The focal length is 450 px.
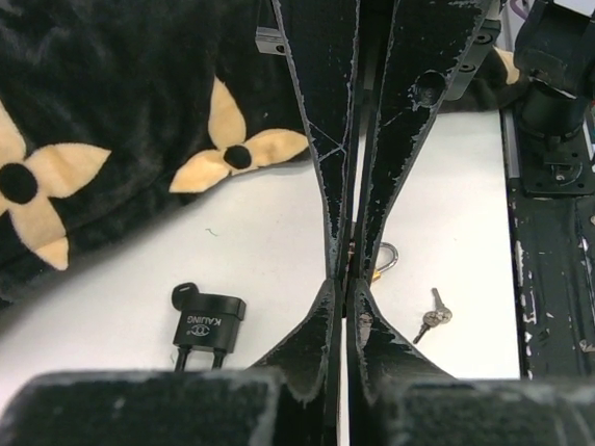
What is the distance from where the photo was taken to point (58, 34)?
1.333ft

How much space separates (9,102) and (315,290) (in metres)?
0.305

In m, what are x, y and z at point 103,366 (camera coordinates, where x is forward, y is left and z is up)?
(0.436, 0.178, -0.133)

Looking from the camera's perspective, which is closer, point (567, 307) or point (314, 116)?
point (314, 116)

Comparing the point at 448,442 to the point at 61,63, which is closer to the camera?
the point at 448,442

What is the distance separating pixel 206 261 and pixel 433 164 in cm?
26.3

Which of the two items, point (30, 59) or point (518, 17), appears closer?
point (30, 59)

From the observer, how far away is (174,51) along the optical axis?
0.422m

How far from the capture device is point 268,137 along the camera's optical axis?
0.491 m

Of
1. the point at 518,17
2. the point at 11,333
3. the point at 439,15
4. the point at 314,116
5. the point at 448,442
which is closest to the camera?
the point at 448,442

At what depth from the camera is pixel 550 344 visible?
0.353m

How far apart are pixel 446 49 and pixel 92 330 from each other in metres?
0.454

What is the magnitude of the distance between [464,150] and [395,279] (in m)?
0.176

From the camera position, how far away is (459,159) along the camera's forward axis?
0.479m

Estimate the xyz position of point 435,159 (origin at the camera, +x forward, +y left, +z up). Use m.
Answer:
(0.485, -0.153, 0.070)

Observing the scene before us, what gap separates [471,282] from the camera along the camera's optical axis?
15.73 inches

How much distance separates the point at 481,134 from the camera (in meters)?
0.490

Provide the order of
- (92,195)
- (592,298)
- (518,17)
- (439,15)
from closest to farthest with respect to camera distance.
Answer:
(439,15), (592,298), (92,195), (518,17)

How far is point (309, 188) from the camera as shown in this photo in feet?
1.638

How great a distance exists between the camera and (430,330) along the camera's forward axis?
385 mm

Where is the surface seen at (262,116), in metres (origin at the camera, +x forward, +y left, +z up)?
(0.476, 0.035, 0.110)

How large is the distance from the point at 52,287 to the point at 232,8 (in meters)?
0.338

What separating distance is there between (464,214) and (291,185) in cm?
19.0
